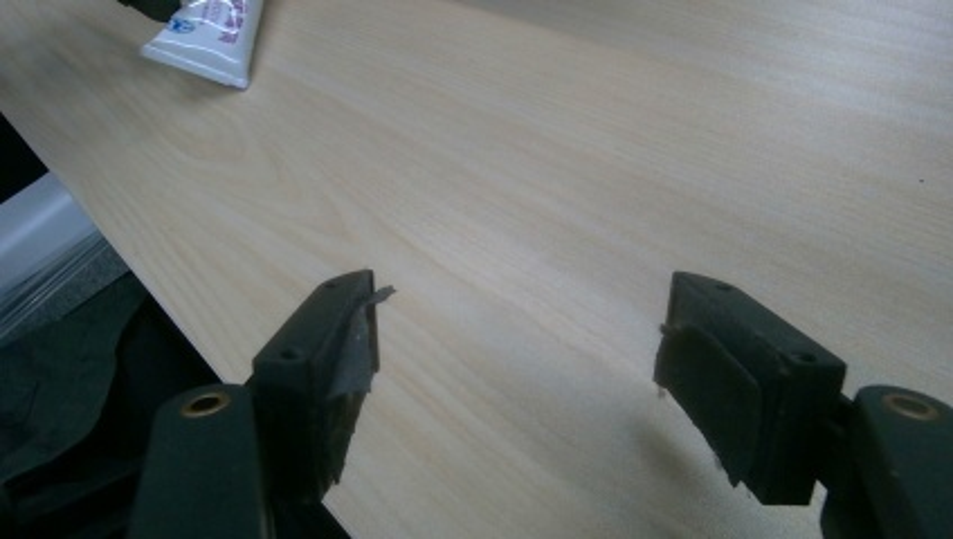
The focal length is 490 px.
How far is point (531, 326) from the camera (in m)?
0.139
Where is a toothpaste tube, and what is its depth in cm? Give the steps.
Location: (203, 43)
Edge pixels: (164, 29), (252, 44)
Apparent size = √((252 − 164)² + (44 − 29)²) = 89 px
True size ≈ 4.3 cm
Distance = focal length × true size ÷ apparent size = 490 × 4.3 ÷ 89 = 23.7 cm
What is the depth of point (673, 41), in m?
0.183
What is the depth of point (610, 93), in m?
0.177
